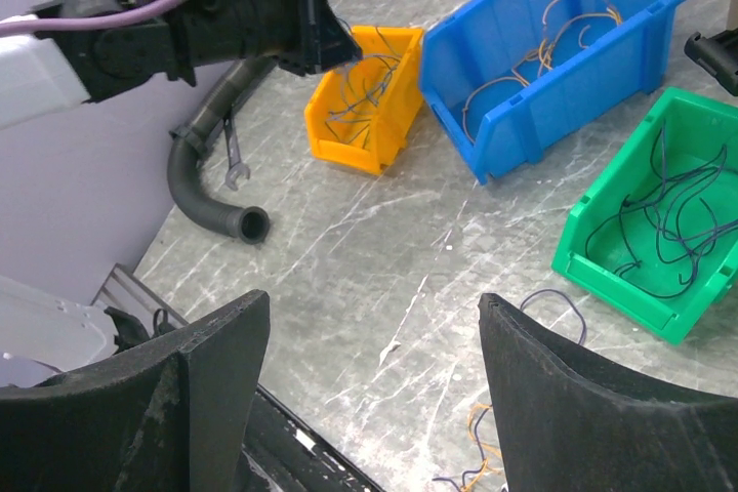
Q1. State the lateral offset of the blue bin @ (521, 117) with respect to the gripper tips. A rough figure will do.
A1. Approximately 13 centimetres to the right.

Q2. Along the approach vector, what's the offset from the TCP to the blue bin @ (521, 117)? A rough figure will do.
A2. Around 28 centimetres forward.

